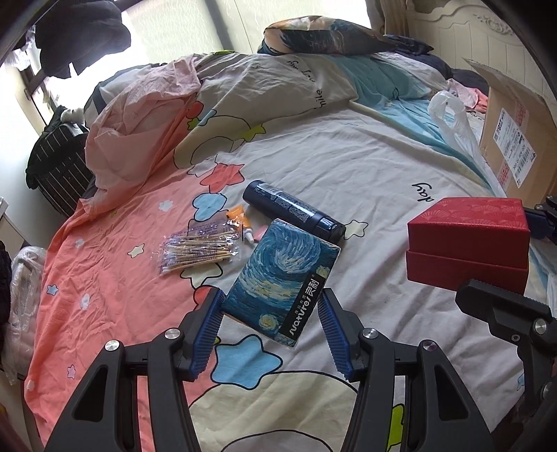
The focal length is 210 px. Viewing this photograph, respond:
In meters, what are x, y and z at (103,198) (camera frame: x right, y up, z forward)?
(-0.384, 0.093, 0.378)

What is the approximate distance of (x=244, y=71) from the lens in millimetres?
379

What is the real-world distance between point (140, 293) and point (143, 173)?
29.1cm

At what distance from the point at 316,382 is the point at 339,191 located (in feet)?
0.743

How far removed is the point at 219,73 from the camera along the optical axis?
1.333ft

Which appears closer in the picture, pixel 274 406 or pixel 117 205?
pixel 274 406

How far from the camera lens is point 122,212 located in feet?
1.226

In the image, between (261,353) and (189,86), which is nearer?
(261,353)

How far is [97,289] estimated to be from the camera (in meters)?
0.269

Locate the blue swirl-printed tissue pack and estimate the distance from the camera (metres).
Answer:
[279, 278], 0.112 metres

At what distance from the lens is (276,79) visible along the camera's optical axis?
37.8 cm

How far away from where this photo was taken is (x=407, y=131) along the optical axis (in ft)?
1.031

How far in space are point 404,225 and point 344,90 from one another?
406mm

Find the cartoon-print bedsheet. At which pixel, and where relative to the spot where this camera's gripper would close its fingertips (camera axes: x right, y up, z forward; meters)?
(347, 166), offset (0.116, 0.142, 0.163)

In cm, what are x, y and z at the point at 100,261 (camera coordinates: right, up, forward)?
(-32.5, -4.4, 31.3)

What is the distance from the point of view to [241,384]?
162mm

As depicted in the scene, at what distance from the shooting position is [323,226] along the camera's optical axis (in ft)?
0.683

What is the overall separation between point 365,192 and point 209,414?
0.311m
